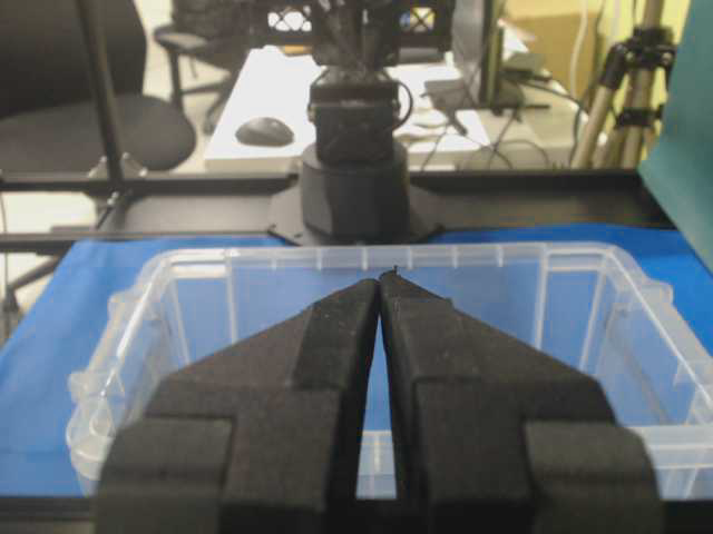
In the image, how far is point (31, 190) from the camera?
3.188 feet

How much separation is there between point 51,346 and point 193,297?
244 mm

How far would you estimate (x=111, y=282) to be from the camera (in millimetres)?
773

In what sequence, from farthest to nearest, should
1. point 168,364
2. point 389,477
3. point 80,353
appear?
point 80,353 → point 168,364 → point 389,477

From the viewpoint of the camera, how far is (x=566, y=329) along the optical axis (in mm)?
521

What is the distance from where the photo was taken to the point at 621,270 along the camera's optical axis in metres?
0.47

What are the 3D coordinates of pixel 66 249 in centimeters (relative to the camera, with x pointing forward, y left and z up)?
(86.8, 34.2, 3.3)

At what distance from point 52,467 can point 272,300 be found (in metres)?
0.21

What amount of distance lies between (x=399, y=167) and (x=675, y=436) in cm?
44.1

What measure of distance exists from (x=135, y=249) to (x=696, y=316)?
58.7 cm

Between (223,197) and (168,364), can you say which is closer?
(168,364)

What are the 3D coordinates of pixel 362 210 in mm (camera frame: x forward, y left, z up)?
(735, -11, 68)

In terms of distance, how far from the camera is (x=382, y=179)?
2.371ft

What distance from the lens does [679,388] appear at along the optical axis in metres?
0.40

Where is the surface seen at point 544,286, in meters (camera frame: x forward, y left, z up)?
(0.506, -0.134, -0.006)

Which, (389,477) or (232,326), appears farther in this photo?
(232,326)

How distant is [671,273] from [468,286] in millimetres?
301

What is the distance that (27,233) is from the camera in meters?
0.88

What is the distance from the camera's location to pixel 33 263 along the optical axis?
0.87m

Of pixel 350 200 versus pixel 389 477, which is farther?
pixel 350 200

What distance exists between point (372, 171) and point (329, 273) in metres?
0.24

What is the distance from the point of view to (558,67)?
2.43 meters

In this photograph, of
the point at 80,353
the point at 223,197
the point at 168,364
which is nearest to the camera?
the point at 168,364
